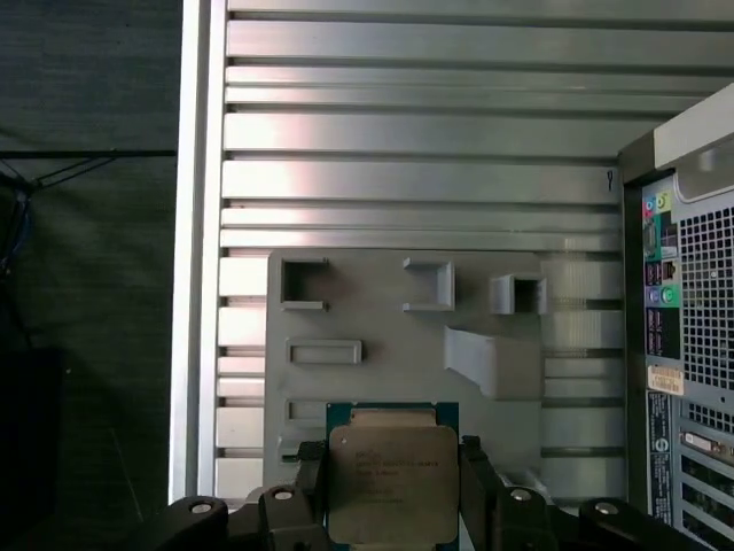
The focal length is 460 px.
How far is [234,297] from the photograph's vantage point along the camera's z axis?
37.0 cm

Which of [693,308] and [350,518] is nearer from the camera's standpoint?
[350,518]

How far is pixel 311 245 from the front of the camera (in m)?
0.370

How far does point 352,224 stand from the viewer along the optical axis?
37.2 cm

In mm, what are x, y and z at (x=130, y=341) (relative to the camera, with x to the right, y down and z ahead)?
(-620, 162, 1196)

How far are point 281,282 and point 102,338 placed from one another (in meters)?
1.090

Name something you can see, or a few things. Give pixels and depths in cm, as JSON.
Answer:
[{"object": "grey fixture tray", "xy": [400, 332], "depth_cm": 36.0}, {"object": "cpu", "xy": [393, 494], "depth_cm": 14.8}]

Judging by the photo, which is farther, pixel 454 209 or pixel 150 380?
pixel 150 380

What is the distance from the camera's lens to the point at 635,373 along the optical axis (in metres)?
0.352

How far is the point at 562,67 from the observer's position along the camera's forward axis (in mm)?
383

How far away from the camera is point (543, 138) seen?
37.9cm

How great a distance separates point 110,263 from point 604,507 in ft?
4.382

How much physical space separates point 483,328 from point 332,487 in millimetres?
240

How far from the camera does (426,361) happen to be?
0.359 m

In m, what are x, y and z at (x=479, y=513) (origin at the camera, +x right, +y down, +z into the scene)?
(0.030, 0.061, 0.119)

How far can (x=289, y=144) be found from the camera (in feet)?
1.228

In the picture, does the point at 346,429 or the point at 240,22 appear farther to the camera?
the point at 240,22

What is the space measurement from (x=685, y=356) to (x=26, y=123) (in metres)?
1.563
